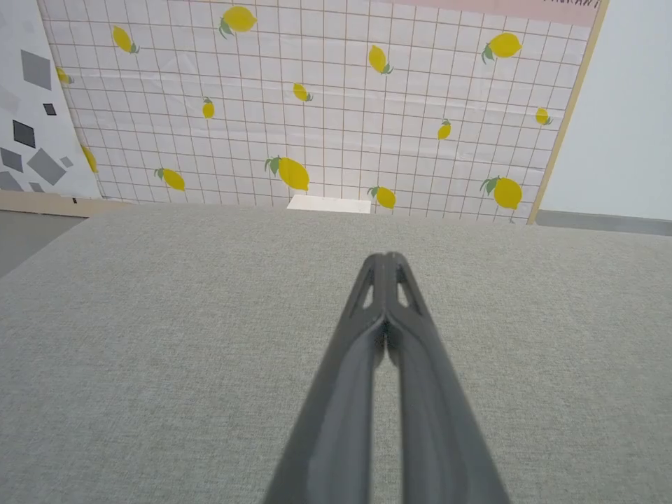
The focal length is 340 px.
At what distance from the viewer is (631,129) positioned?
0.903 meters

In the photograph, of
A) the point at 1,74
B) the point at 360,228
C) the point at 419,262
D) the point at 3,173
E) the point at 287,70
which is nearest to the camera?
the point at 419,262

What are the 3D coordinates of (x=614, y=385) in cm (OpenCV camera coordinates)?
(19.6, 9.5, 21.9)

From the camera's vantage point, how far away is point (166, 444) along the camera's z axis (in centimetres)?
20.4

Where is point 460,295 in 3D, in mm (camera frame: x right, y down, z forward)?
(111, 39, 297)

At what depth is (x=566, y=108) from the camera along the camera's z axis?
0.750 metres

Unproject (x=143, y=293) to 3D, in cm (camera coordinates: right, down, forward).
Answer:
(-16.2, 3.5, 30.7)

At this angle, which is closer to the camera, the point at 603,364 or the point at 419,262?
the point at 603,364

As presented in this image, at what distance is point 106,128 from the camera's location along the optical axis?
93.8 centimetres

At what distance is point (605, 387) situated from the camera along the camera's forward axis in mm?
217

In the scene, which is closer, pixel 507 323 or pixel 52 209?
pixel 507 323

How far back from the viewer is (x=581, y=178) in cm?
100.7

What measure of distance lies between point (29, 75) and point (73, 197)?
347 mm

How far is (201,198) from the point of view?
1.027 m

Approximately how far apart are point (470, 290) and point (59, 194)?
1.260m

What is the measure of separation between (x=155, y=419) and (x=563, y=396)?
0.260 m

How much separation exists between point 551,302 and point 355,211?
26.29 inches

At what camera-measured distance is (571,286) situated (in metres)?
0.306

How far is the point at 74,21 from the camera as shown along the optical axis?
2.599 ft

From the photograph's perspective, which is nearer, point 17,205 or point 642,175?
point 642,175

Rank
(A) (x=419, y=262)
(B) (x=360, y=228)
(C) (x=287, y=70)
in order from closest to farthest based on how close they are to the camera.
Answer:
1. (A) (x=419, y=262)
2. (B) (x=360, y=228)
3. (C) (x=287, y=70)

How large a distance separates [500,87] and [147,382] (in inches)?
34.00

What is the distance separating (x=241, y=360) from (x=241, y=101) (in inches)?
30.24
